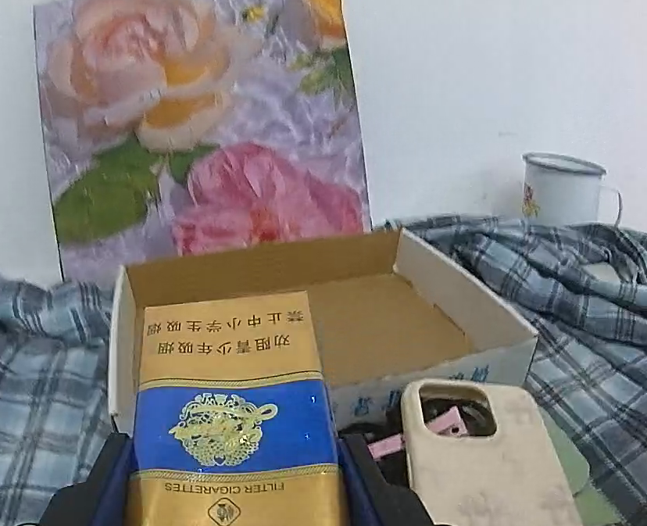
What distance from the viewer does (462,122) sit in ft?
1.857

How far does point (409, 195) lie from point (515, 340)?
1.046 feet

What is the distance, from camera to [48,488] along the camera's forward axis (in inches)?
7.65

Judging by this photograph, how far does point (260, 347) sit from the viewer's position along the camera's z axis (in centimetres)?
12.7

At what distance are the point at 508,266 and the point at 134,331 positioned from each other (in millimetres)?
306

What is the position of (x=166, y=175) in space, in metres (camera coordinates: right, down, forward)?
(-0.138, -0.081, 0.410)

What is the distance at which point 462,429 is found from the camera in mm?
197

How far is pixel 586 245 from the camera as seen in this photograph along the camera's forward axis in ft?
1.550

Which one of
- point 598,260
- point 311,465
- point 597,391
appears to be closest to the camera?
point 311,465

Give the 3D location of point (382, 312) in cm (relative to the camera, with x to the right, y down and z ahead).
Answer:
(4.5, 3.7, 36.4)

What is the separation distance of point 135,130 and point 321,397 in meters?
0.361

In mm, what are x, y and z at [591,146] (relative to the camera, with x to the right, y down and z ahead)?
(425, -189, 653)

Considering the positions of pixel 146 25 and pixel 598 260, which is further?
pixel 598 260

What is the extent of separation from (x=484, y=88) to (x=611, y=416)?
439 mm

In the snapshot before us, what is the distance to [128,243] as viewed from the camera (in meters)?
0.407

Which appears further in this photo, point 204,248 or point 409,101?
point 409,101

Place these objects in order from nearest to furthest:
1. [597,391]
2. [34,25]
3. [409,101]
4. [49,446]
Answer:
1. [49,446]
2. [597,391]
3. [34,25]
4. [409,101]

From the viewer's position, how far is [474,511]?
0.157 metres

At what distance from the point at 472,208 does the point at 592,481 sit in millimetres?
452

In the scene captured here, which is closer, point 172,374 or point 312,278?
point 172,374

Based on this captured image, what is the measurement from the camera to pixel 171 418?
107 millimetres

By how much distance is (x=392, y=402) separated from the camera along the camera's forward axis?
0.781ft

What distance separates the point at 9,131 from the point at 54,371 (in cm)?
26.7
